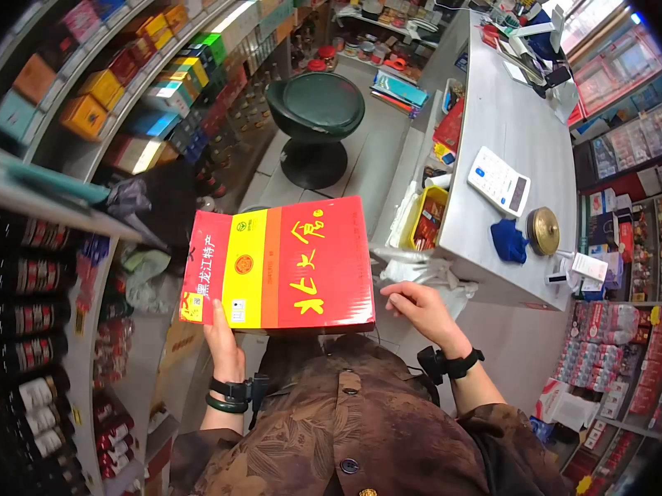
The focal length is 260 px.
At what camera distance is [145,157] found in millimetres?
481

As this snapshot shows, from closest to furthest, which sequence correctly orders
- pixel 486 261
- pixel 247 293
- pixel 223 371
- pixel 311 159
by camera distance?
pixel 223 371 → pixel 247 293 → pixel 486 261 → pixel 311 159

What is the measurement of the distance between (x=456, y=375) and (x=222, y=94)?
0.96 m

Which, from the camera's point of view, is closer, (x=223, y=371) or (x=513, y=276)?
(x=223, y=371)

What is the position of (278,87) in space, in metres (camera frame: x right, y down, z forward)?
(-0.190, -0.593, 0.788)

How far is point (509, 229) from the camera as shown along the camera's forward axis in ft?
1.44

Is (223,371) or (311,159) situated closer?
(223,371)

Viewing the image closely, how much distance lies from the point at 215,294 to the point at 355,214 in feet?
0.96

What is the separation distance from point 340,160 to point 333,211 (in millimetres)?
1054

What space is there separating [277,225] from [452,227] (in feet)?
1.11

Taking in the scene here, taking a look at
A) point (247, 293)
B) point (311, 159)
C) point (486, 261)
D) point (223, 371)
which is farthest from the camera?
point (311, 159)

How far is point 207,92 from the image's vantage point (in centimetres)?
58.6

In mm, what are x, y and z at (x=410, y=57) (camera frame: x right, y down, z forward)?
(573, -1369, 1381)

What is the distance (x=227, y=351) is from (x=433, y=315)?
330mm

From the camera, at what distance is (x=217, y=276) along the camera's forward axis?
1.442 ft

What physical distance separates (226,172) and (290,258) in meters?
1.06

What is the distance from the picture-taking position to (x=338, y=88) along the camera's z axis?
870 mm

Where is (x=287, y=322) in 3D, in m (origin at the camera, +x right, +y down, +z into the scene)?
(-0.070, 0.120, 0.395)

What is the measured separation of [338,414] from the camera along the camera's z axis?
0.21m

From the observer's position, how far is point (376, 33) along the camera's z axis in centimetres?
137.4

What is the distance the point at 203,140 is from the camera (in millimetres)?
702

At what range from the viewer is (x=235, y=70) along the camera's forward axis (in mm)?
657
